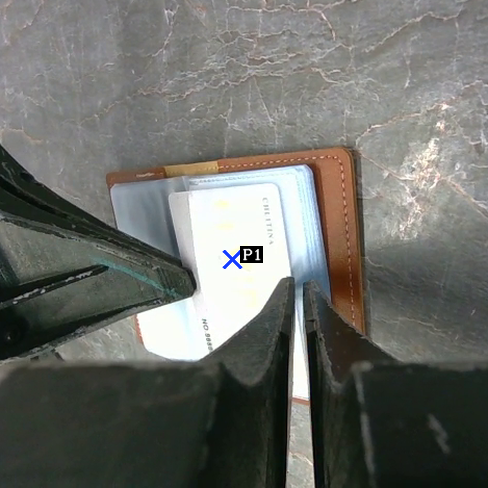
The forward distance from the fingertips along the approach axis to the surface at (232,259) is 0.018m.
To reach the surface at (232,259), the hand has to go left.
